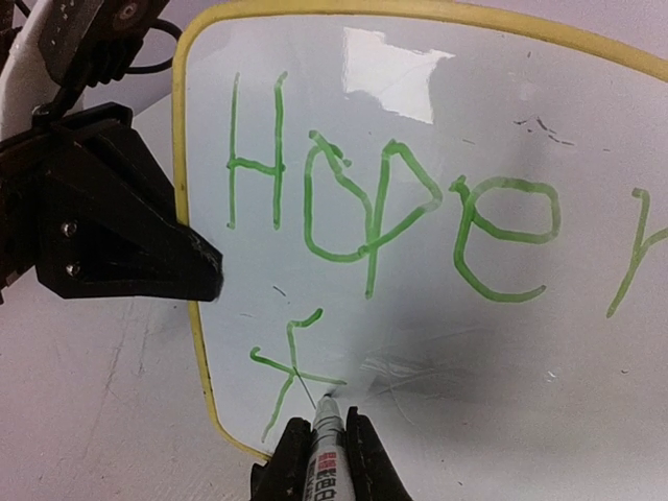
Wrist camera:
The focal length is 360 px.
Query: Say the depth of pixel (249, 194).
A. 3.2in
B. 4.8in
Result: B
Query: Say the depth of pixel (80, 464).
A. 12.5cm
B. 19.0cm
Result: B
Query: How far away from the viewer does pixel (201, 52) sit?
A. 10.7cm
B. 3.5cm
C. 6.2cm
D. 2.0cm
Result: A
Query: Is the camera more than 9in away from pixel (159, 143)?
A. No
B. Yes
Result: B
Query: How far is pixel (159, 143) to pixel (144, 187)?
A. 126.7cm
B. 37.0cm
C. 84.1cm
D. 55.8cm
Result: B
